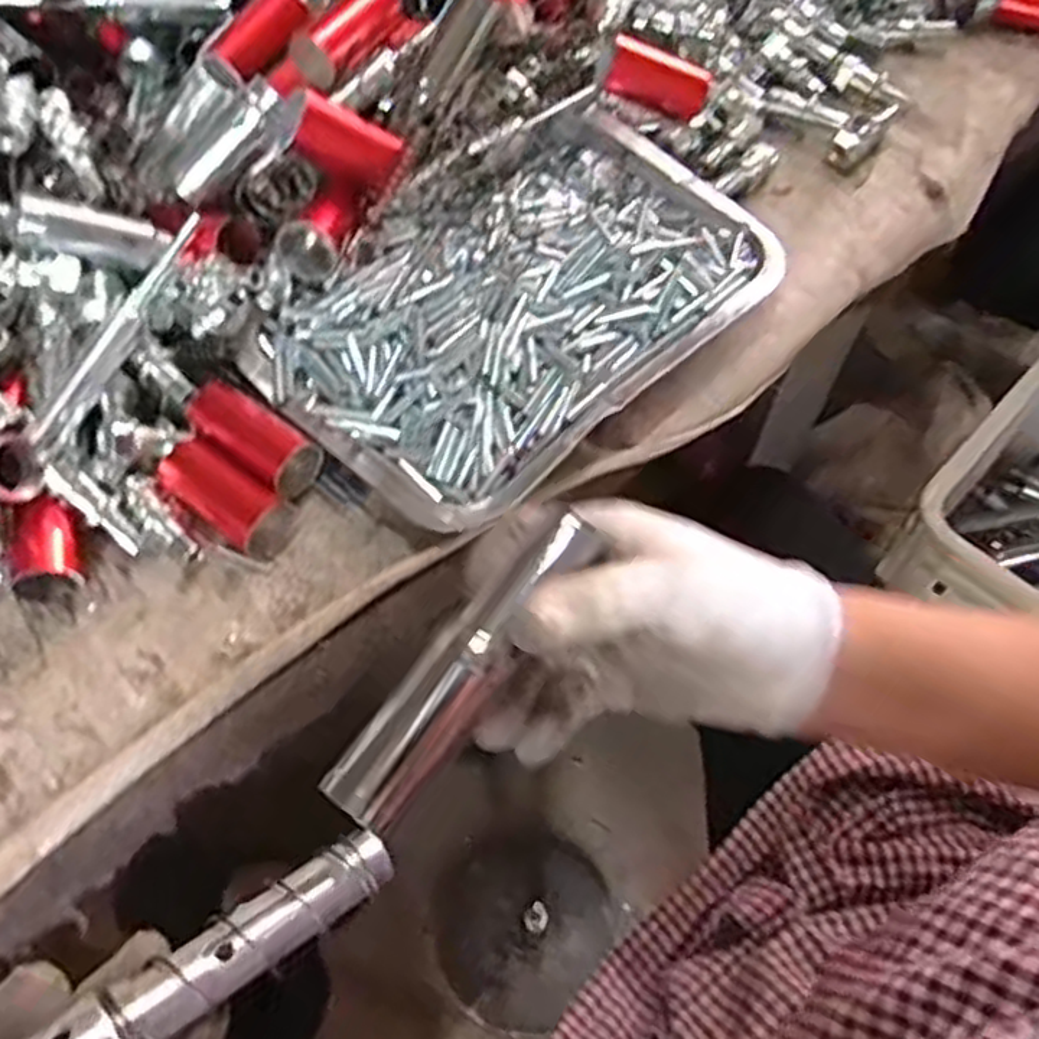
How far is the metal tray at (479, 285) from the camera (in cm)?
47.6
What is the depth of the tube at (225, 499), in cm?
43.5
